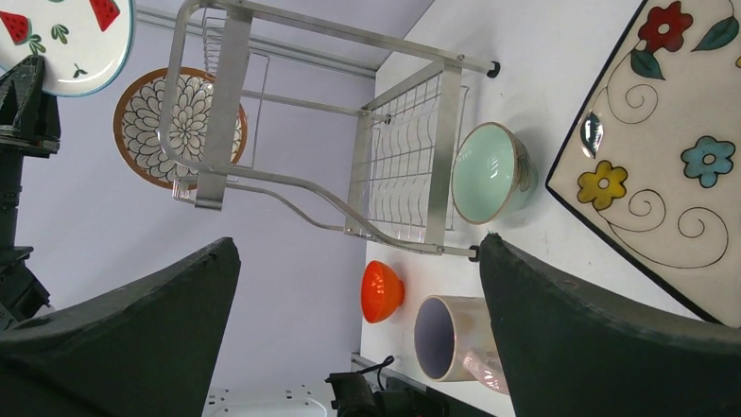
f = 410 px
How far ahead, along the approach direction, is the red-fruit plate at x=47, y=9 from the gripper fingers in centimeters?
28.9 centimeters
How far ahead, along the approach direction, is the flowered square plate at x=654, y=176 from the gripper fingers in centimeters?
14.2 centimeters
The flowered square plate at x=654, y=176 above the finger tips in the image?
yes
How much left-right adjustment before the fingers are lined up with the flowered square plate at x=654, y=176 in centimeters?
right by 24.2 centimeters
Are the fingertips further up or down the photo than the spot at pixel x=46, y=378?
up
